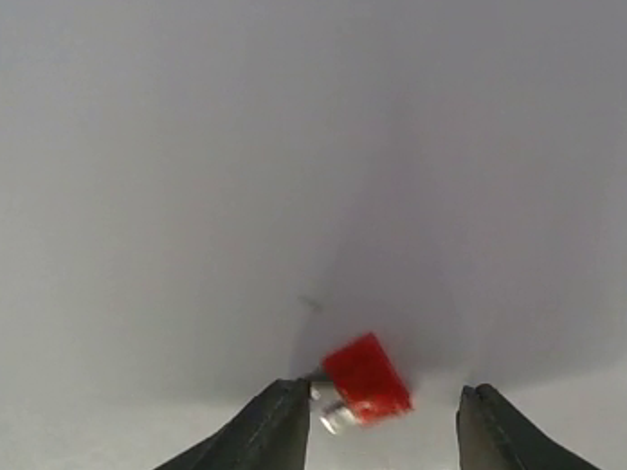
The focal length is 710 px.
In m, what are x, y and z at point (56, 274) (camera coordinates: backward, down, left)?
(-0.143, 0.008, 0.049)

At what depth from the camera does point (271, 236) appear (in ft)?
0.462

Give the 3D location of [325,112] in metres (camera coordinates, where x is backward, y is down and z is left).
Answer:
(-0.135, -0.022, -0.003)

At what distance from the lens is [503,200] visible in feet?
0.456

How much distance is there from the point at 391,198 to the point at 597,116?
4.3 cm

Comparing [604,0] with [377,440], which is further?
[377,440]

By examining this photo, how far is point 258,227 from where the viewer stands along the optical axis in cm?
14.0

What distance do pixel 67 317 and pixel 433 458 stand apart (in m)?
0.082

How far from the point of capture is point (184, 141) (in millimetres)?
137

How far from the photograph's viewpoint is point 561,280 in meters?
0.143

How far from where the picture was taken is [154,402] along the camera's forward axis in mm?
149

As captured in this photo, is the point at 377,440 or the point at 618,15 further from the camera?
the point at 377,440

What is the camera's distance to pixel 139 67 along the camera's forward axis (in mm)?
134

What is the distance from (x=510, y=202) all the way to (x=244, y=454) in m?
0.074

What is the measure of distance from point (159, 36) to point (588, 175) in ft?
0.277

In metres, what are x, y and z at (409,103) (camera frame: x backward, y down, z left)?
(-0.135, -0.024, -0.018)

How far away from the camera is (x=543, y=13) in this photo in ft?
0.429

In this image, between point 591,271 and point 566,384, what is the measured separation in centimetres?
2.6

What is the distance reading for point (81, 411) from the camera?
0.491 feet
